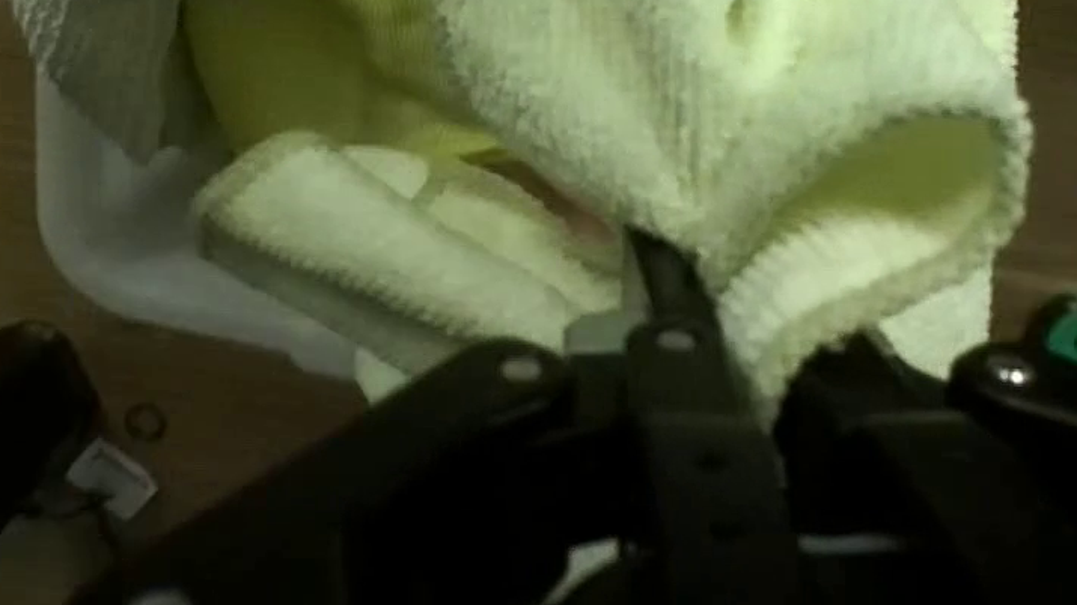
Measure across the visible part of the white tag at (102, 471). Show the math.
Actual span ≈ 6.4 cm
Edges: (80, 455), (145, 503)
Apparent span = √((145 − 80)² + (503 − 455)²) = 81 px
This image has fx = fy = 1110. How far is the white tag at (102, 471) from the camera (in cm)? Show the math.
Distance = focal length × actual span / apparent span = 1110 × 6.4 / 81 = 87.7 cm
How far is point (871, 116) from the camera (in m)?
0.14
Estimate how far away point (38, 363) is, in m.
0.80
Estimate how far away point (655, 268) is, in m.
0.15
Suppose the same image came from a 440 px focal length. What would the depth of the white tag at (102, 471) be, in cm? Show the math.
Distance = focal length × actual span / apparent span = 440 × 6.4 / 81 = 34.8 cm
